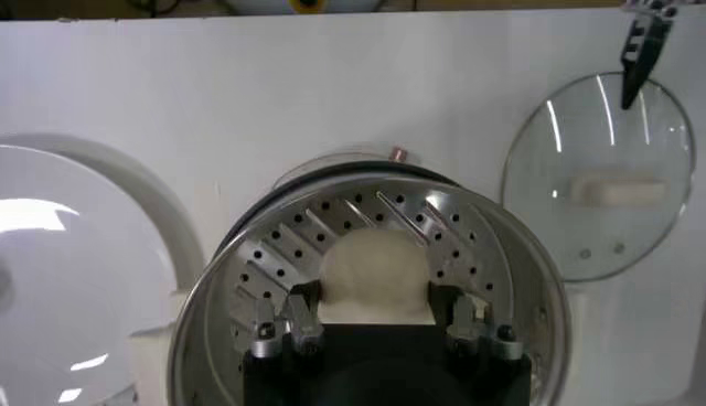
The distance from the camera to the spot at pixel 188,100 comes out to 39.1cm.
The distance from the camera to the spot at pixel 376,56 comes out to 41.2cm.
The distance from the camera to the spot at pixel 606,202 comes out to 48.8cm.
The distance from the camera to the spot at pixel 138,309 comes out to 43.0cm.
